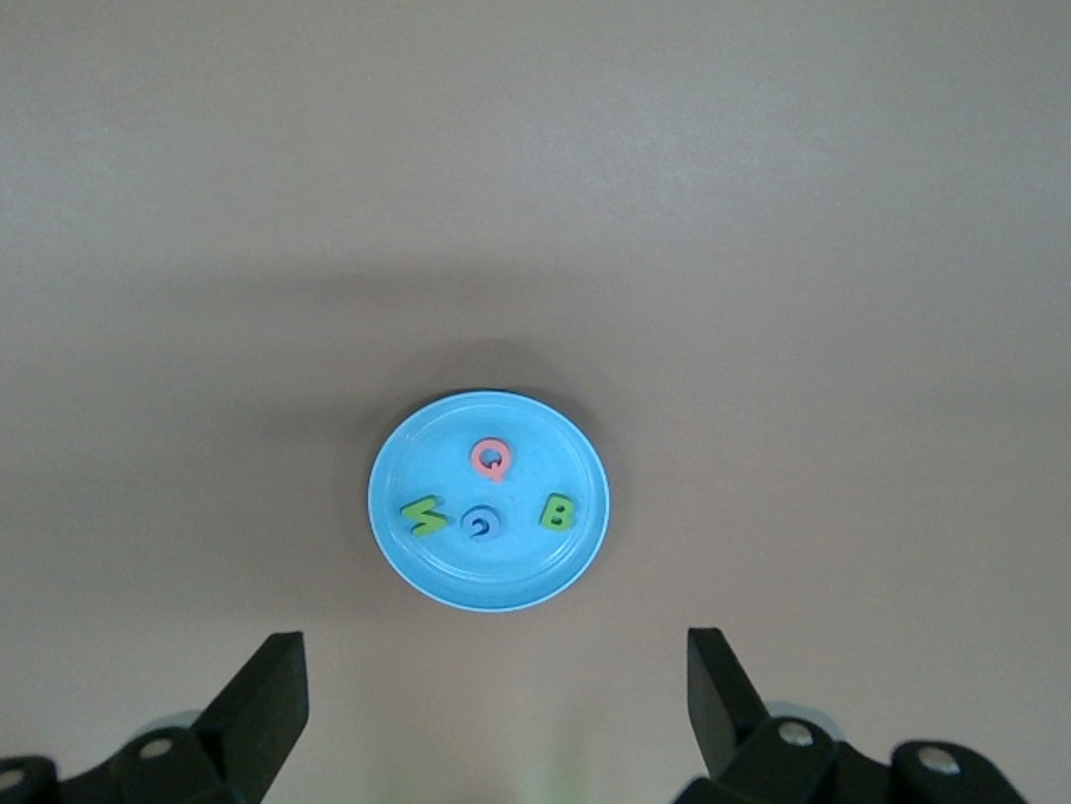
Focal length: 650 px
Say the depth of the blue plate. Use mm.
550 millimetres.
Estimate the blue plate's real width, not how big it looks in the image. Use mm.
196 millimetres.
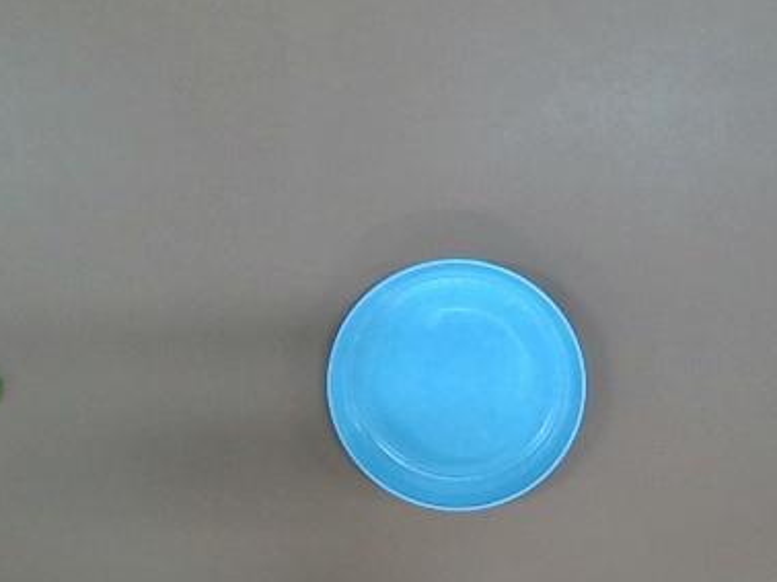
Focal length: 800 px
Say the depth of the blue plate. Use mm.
629 millimetres.
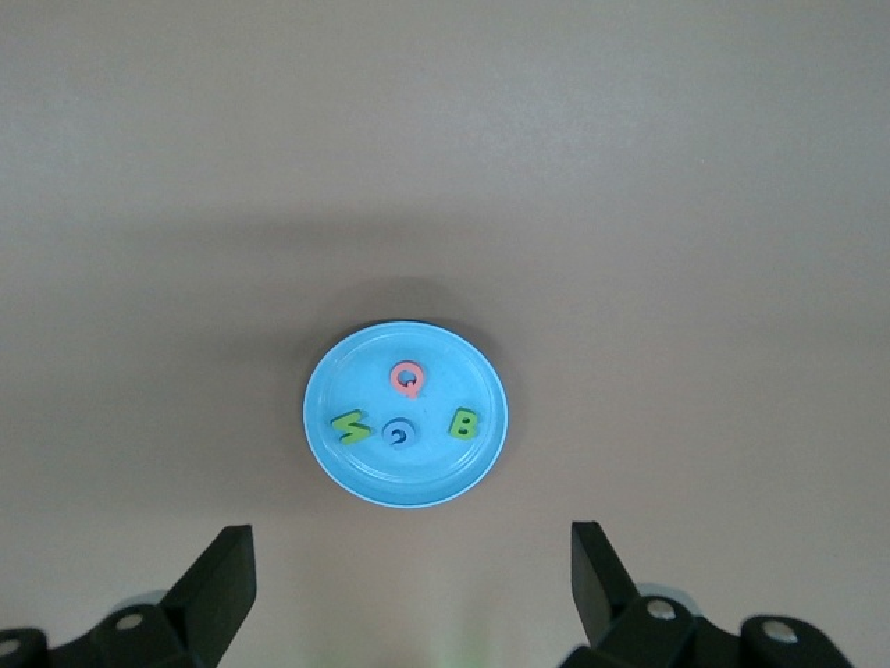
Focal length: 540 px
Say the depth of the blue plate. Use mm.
538 millimetres.
